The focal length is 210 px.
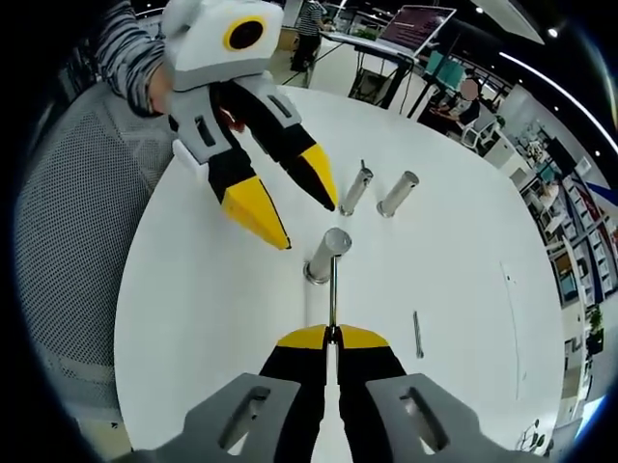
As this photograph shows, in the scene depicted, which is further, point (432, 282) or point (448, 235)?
point (448, 235)

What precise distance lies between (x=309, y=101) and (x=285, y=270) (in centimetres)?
37.0

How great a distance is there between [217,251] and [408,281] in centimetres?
20.0

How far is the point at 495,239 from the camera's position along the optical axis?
0.312 m

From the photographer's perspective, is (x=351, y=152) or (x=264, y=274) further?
(x=351, y=152)

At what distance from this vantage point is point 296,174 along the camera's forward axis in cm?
13.4

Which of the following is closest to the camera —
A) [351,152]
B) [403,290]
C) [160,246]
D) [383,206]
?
[160,246]

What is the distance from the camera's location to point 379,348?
0.078 m

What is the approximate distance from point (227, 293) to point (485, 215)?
0.485 metres

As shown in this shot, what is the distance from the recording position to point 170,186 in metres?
0.191

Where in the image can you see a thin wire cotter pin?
(333, 290)

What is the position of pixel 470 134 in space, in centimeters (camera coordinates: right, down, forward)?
(170.2, -115.7, 165.0)

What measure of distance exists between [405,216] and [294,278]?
0.169 meters

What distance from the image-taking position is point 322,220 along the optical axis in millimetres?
219

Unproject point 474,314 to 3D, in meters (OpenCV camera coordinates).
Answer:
(0.211, 0.109, 0.207)

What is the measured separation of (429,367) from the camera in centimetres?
16.1

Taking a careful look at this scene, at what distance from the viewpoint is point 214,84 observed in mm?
97

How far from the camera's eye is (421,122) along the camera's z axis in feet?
5.740
